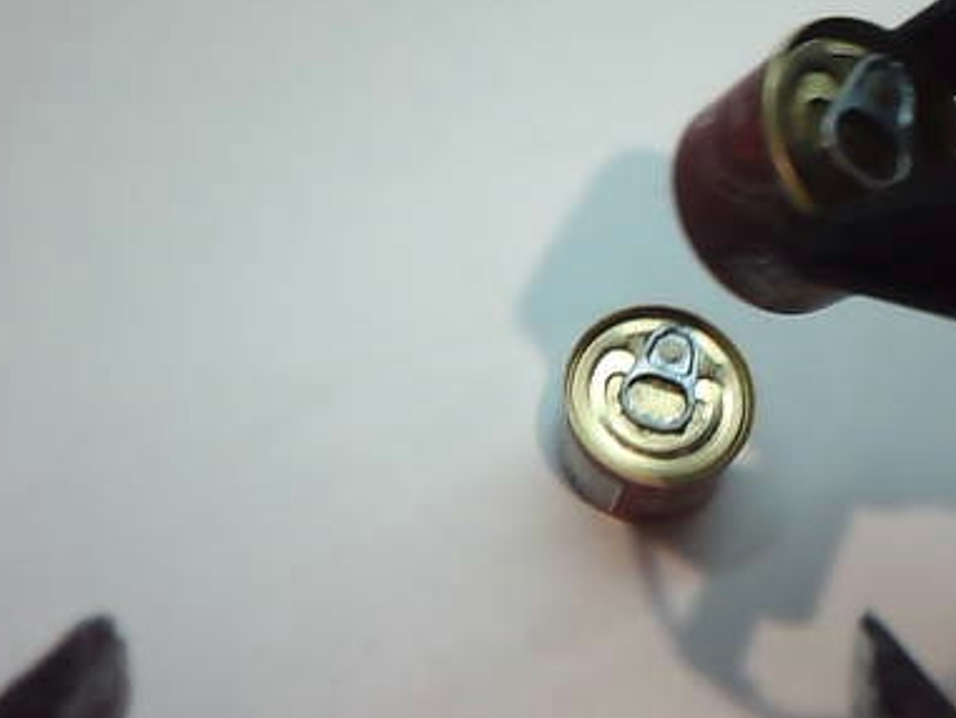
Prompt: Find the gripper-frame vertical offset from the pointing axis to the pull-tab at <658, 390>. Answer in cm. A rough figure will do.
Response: Down by 12 cm

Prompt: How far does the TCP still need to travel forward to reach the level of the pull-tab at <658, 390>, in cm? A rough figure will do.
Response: About 19 cm

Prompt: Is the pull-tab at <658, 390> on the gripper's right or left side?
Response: Right

